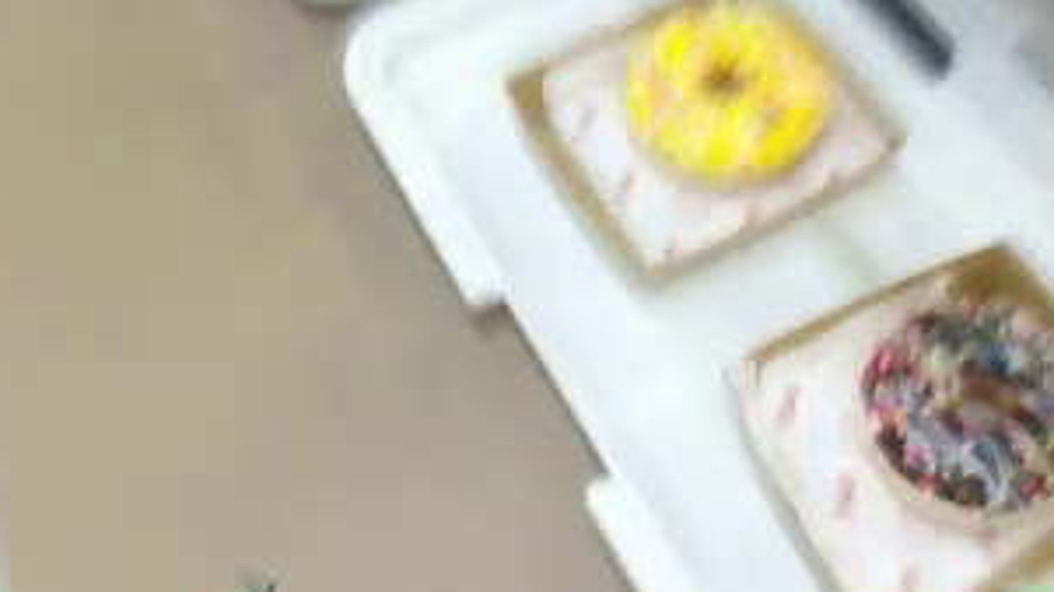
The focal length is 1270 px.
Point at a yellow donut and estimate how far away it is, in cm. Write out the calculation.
Location: (723, 82)
Endpoints: (639, 46), (818, 136)
Size in the image = sqrt((818 - 639)^2 + (136 - 46)^2) = 200 px
True size ≈ 9.5 cm
Depth = focal length * true size / size in the image = 1270 * 9.5 / 200 = 60.3 cm
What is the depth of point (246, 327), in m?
0.56
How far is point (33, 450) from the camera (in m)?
0.54
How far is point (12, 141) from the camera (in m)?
0.63
